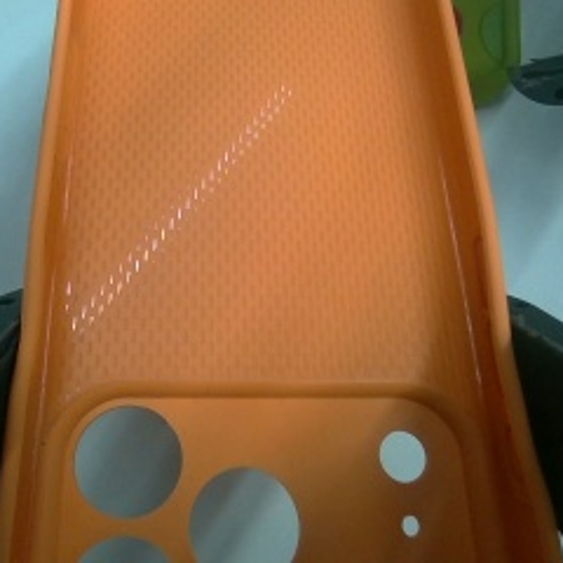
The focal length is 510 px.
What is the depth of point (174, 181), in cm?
9.7
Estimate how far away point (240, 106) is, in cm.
10.5
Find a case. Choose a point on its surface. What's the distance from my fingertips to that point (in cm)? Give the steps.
Where the fingertips would meet: at (252, 315), depth: about 11.4 cm
Case: at (252, 235), depth: about 9.4 cm
Ahead = object depth - fingertip depth = 9.4 - 11.4 = -2.0 cm
Right of the fingertips: about -0.2 cm
Down from the fingertips: about -1.6 cm
Distance = sqrt(ahead^2 + right^2 + down^2) = sqrt((-2.0)^2 + (-0.2)^2 + (-1.6)^2) = 2.6 cm
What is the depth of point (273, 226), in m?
0.10
